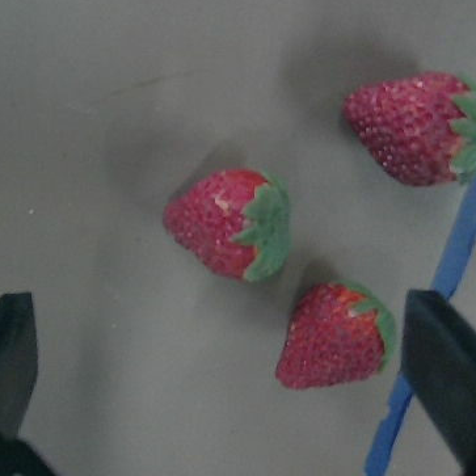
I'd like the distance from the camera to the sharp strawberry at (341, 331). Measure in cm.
17.9

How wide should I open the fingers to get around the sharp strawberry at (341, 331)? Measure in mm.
29

